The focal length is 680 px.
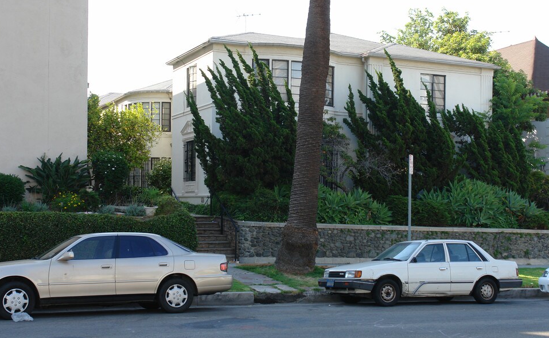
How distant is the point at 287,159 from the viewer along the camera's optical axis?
23.0 meters

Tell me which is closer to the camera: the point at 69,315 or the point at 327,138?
the point at 69,315

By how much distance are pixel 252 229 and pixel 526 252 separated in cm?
1014

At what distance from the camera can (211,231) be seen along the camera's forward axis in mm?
21695

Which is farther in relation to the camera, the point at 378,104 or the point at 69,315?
the point at 378,104

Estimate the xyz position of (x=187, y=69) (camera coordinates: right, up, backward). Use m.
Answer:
(-3.52, 4.05, -27.76)

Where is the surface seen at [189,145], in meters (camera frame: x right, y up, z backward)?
(-3.43, 0.96, -27.60)

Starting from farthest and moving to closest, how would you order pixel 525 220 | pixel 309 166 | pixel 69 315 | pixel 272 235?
1. pixel 525 220
2. pixel 272 235
3. pixel 309 166
4. pixel 69 315

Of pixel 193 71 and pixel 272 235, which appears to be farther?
pixel 193 71

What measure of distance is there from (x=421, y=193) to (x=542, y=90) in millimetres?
14662

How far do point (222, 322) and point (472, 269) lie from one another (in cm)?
587

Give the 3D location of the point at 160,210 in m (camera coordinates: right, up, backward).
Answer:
(-3.33, -1.22, -20.09)

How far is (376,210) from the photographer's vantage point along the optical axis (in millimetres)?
22818

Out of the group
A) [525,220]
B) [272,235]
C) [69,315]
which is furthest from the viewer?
[525,220]

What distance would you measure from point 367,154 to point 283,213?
565 cm

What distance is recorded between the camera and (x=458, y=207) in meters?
24.2

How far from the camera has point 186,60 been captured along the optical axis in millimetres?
27856

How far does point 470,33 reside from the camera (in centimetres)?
4236

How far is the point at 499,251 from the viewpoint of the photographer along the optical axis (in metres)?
23.4

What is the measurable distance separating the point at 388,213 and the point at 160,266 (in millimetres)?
12395

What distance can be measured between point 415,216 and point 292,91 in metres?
6.85

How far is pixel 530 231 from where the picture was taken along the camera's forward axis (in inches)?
939

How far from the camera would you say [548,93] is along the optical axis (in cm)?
3097
